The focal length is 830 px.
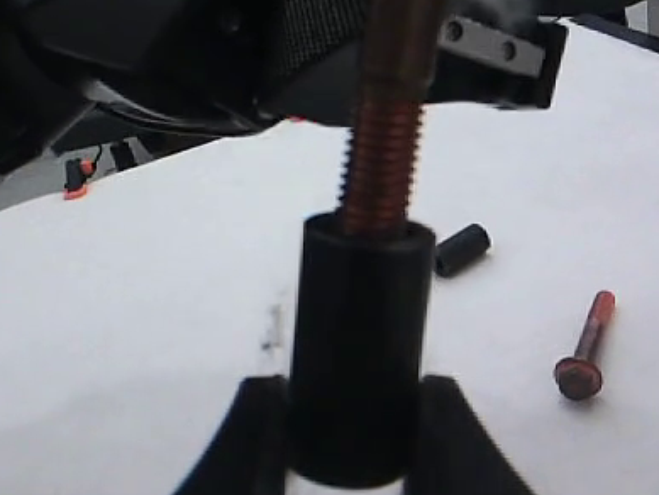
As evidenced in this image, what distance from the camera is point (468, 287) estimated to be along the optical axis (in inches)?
17.59

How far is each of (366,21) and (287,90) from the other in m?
0.053

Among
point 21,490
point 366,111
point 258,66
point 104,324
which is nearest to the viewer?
point 366,111

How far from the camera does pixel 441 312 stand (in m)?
0.433

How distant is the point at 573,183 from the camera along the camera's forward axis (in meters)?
0.514

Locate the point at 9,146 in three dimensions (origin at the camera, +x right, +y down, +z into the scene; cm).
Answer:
(-8.8, -2.8, 23.0)

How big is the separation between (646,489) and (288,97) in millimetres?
238

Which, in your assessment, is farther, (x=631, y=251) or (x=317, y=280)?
(x=631, y=251)

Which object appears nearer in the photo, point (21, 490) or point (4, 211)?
point (21, 490)

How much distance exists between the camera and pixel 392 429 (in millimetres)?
108

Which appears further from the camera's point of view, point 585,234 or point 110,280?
point 110,280

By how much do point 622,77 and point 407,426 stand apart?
0.589 meters

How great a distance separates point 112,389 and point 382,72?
14.68 inches

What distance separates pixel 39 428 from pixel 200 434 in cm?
9.1

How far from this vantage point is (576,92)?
62.6cm

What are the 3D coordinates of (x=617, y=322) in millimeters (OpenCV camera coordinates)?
(138, 36, 397)

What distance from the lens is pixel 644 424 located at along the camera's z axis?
1.120ft

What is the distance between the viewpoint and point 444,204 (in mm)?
526

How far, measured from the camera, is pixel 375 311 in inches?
4.09

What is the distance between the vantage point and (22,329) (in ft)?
1.667

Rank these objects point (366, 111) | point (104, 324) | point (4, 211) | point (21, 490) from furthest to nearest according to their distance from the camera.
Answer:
1. point (4, 211)
2. point (104, 324)
3. point (21, 490)
4. point (366, 111)

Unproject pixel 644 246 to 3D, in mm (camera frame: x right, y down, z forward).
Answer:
(170, -1, 443)

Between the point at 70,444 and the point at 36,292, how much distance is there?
16.4 centimetres
